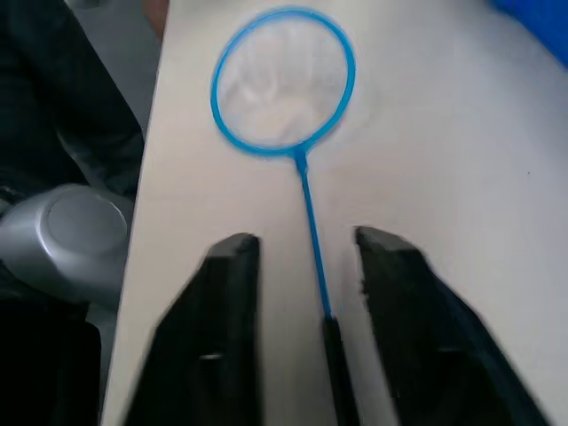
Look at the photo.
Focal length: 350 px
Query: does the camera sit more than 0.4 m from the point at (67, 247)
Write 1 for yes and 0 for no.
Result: 0
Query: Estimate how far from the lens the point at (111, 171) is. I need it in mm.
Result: 895 mm
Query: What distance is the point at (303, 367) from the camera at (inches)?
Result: 4.0 in
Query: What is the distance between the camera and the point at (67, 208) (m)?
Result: 0.276 m
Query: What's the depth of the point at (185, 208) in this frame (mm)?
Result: 154 mm
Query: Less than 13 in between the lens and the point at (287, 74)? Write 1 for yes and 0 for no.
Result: 1
